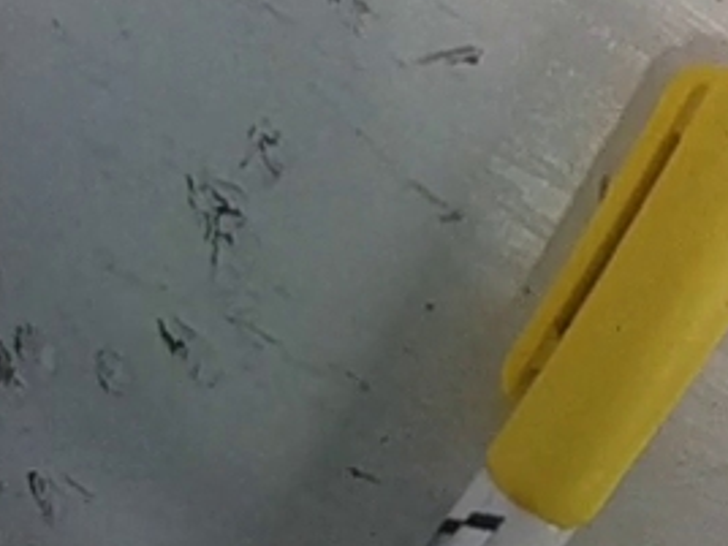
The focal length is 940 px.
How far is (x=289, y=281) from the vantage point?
8.2cm

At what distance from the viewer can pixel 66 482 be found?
88 millimetres

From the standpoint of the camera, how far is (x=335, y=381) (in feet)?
0.276

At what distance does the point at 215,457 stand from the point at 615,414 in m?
0.037

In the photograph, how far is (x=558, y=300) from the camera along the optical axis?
0.259 feet

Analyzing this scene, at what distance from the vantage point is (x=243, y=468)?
0.087 meters

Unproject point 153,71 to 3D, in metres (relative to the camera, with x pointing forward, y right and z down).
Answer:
(0.078, -0.018, -0.017)

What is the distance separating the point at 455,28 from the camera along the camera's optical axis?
0.252ft

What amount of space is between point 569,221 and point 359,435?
0.027 m

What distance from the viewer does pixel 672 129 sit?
0.246ft

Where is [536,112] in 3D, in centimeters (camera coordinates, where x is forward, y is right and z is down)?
(7.8, 1.5, -1.4)

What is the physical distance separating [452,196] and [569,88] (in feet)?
0.045

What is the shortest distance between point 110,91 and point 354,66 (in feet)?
0.070

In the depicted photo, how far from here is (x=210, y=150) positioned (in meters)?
0.080

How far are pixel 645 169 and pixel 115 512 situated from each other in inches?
2.33

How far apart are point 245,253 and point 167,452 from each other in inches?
0.83

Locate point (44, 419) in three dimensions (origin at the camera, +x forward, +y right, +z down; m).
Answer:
(0.086, -0.031, 0.014)

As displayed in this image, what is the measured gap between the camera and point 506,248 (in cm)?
8.1
